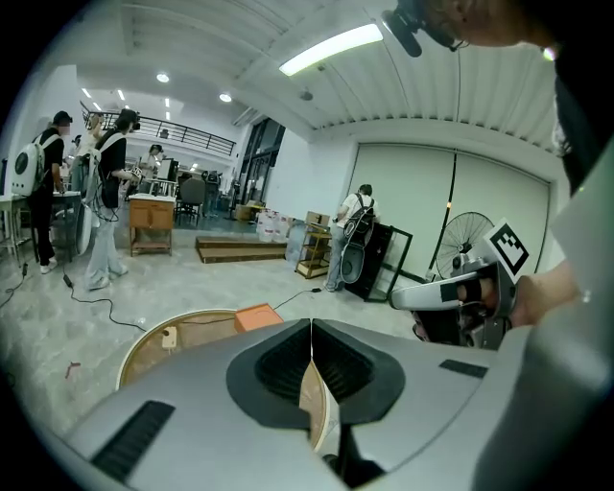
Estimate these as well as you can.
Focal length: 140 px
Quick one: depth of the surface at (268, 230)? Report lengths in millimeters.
About 2838 millimeters
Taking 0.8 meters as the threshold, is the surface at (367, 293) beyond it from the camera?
Yes
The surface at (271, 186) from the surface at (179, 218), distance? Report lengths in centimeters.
About 257.5 centimeters
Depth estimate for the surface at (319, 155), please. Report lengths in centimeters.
About 289.5 centimeters
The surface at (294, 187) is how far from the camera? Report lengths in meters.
About 3.407 meters
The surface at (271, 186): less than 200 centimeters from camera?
No
